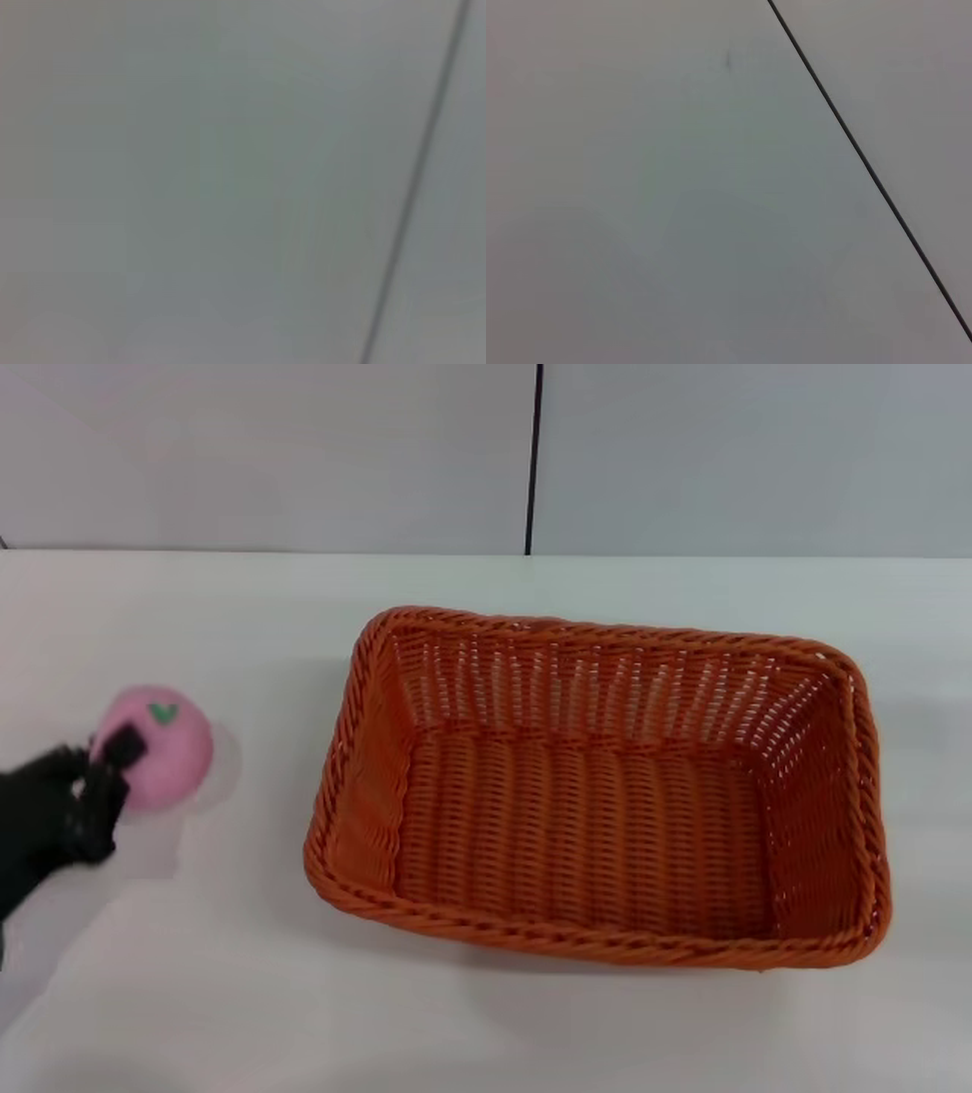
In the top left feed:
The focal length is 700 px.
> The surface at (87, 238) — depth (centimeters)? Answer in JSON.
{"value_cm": 39.5}
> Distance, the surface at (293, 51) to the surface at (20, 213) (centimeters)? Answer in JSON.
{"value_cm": 17.7}
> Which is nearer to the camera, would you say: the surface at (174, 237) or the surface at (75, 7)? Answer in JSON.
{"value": "surface at (75, 7)"}
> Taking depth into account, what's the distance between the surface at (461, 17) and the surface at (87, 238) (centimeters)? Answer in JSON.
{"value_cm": 24.8}
